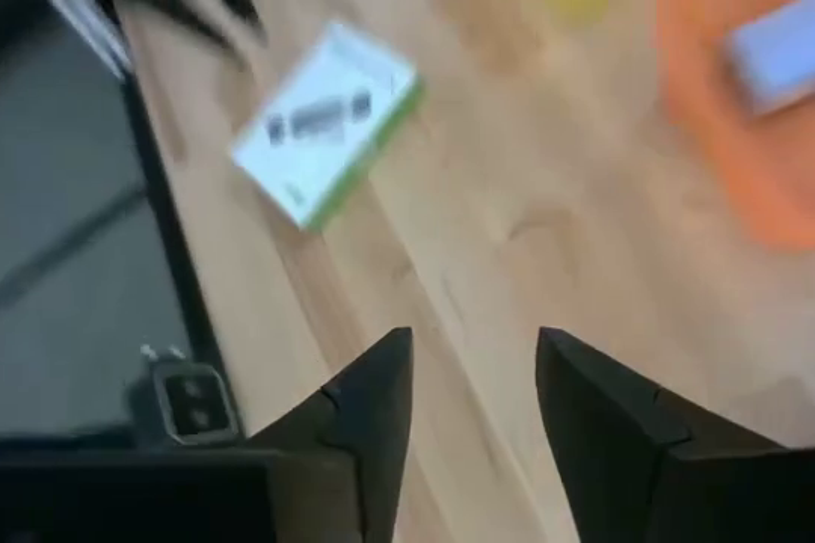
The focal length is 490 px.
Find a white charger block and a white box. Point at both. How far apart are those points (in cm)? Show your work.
White charger block: pixel (799, 47), depth ~ 22.0 cm
White box: pixel (313, 136), depth ~ 32.1 cm
Difference in the image plane ~ 24.5 cm
Depth difference = 32.1 - 22.0 = 10.1 cm
Distance = sqrt(difference in the image plane**2 + depth difference**2) = sqrt(24.5**2 + 10.1**2) = 26.5 cm
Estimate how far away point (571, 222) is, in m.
0.267
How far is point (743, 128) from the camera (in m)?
0.248
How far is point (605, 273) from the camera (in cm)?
25.5
